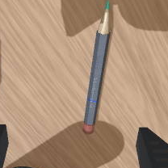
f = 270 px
1. Compared with pixel [120, 163], is the pencil near [97, 72] farther from the camera? Return a boolean.
False
2. Pixel [166, 98] and pixel [80, 10]: which of them is farther from the lens?
Pixel [166, 98].
3. how far away is pixel [79, 109] from the camera in this shot
Report lengths in cm.
22.3 cm.
4. What depth does the camera see pixel [154, 110] at? Report lengths in cm.
22.3 cm.
5. From this vantage point, how far off is pixel [24, 0]? Report lengths in cm.
17.0 cm.
